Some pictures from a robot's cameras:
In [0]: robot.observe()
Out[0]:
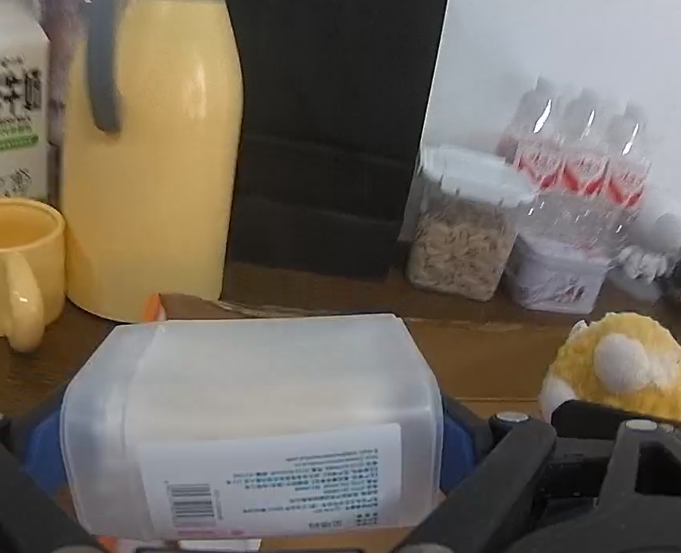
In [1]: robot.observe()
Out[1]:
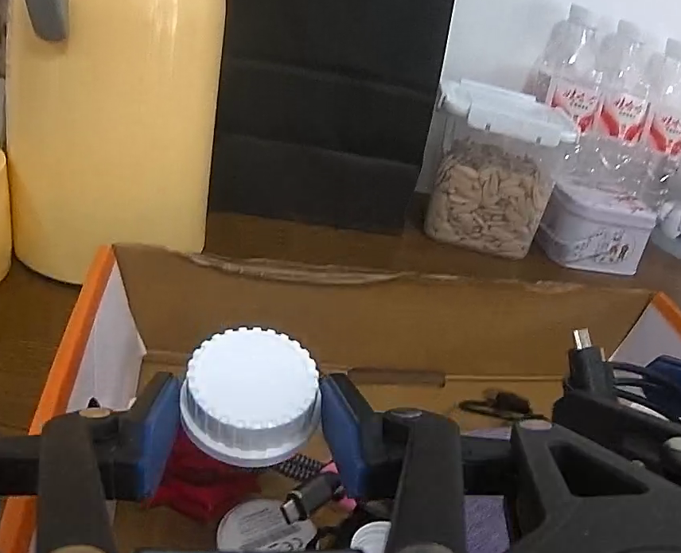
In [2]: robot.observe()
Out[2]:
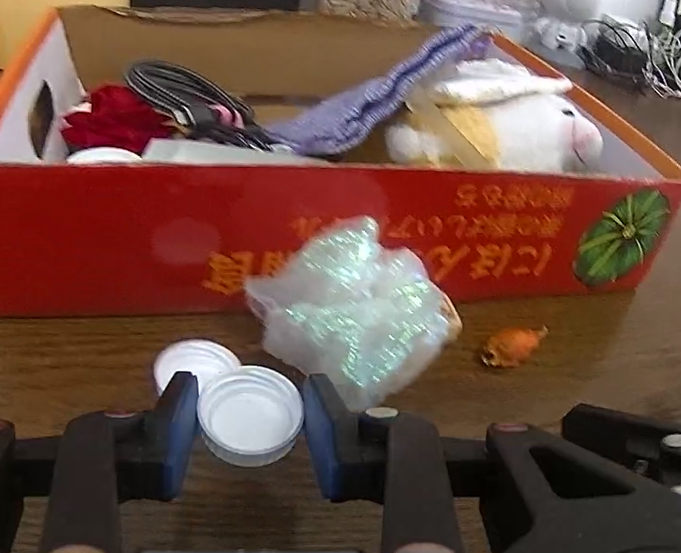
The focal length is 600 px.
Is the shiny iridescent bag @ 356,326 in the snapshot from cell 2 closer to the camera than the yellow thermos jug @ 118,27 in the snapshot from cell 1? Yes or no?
yes

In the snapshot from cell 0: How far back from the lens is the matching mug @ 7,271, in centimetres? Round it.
approximately 36 cm

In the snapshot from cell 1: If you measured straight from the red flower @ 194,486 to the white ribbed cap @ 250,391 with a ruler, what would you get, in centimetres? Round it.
approximately 9 cm

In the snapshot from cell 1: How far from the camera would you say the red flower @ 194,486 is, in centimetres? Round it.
approximately 22 cm

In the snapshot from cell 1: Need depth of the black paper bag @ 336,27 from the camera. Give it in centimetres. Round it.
approximately 43 cm

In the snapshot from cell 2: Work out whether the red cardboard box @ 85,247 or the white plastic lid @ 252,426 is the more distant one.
the red cardboard box

